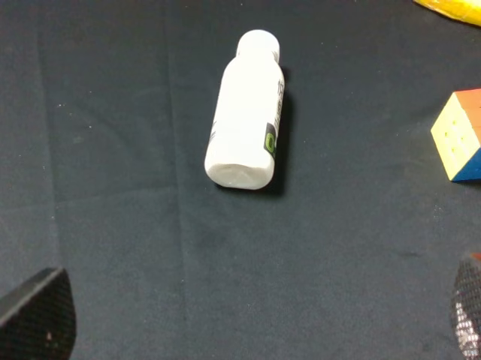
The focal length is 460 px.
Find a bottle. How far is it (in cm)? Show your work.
Location: (239, 161)
Endpoints: (216, 105), (280, 113)
Size in the image = sqrt((280 - 216)^2 + (113 - 105)^2) = 64 px
Real size: about 5.4 cm
Depth = focal length * real size / size in the image = 460 * 5.4 / 64 = 38.8 cm
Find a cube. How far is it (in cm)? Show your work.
Location: (456, 129)
Endpoints: (455, 91), (455, 181)
Size in the image = 181 - 91 = 90 px
Real size: about 7.6 cm
Depth = focal length * real size / size in the image = 460 * 7.6 / 90 = 38.8 cm
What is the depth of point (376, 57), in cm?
47.0
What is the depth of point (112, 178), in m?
0.396
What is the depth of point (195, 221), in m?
0.375
